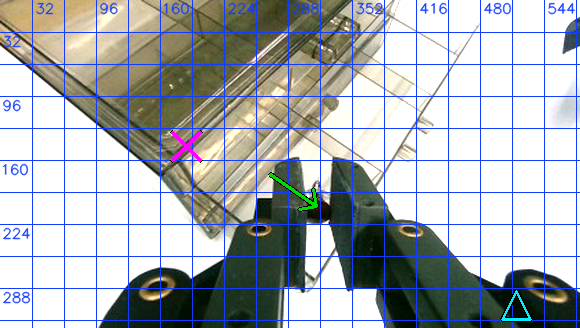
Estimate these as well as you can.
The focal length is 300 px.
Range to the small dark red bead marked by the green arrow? Somewhere near 9.5 centimeters.
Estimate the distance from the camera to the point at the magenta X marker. It's about 10.9 centimeters away.
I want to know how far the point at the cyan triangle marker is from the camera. It's 5.4 centimeters away.
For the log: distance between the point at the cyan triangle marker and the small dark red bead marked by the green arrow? Approximately 5.4 centimeters.
